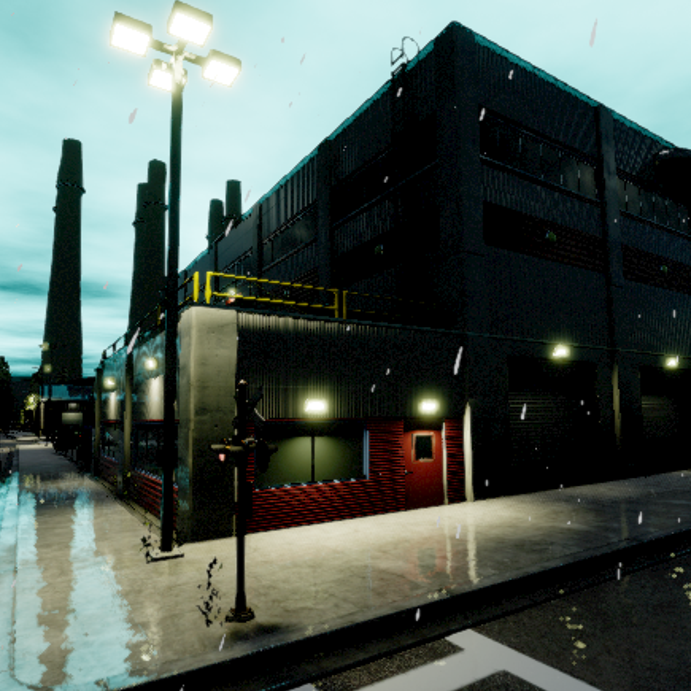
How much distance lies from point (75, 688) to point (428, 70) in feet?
62.1

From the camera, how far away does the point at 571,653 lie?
5722 mm

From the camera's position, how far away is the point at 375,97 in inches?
796

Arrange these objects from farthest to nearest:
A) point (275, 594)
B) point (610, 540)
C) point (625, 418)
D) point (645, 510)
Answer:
point (625, 418) > point (645, 510) > point (610, 540) > point (275, 594)

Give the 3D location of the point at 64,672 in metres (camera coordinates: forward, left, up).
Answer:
(5.07, 2.82, -3.29)

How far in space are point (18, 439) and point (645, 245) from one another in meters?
74.9

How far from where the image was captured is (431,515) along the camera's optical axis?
41.2 feet

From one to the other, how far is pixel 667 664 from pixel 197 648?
5189 mm

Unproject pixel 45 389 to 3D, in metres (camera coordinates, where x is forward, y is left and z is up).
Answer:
(78.66, 45.73, -6.88)

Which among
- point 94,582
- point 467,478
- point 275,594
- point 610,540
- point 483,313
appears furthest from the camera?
point 483,313

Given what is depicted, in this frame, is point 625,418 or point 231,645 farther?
point 625,418

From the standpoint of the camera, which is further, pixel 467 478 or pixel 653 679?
pixel 467 478

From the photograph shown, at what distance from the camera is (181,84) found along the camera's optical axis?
1053cm

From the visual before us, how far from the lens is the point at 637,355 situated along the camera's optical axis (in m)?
20.5

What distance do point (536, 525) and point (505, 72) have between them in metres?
15.2

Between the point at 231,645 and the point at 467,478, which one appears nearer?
the point at 231,645

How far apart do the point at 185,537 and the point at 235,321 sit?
4.65 m

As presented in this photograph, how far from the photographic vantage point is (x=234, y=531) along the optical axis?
10714 mm

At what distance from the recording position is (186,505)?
10.4 m

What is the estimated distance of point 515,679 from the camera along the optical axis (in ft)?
17.1

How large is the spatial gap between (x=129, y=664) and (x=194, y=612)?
141 centimetres

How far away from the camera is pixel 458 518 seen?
12107 mm

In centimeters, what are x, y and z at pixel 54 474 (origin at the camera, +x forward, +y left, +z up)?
(2391, 1354, -603)
